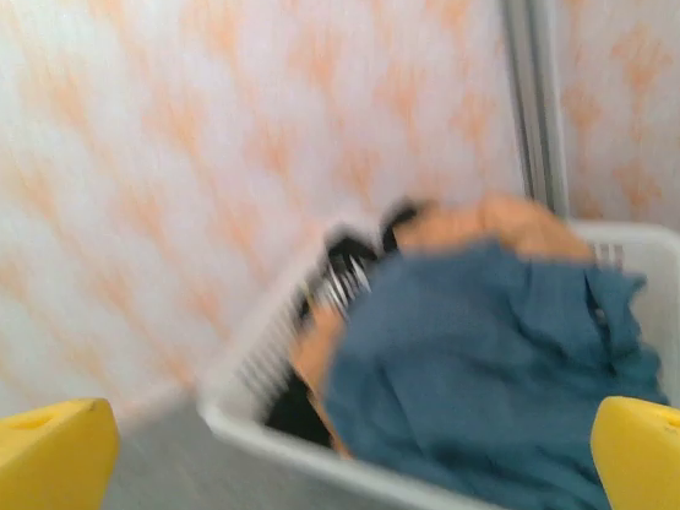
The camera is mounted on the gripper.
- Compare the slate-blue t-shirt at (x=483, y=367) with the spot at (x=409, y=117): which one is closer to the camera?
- The slate-blue t-shirt at (x=483, y=367)
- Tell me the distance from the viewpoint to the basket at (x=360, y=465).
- 32.2 cm
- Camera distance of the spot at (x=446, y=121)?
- 51.4 cm
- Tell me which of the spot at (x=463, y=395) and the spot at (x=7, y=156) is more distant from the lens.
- The spot at (x=7, y=156)
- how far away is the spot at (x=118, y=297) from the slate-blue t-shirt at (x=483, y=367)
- 38.0 cm
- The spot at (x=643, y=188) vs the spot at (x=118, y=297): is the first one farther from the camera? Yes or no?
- No
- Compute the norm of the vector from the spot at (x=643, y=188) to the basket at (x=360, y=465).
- 35.3 cm
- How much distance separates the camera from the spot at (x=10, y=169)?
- 42.0 cm
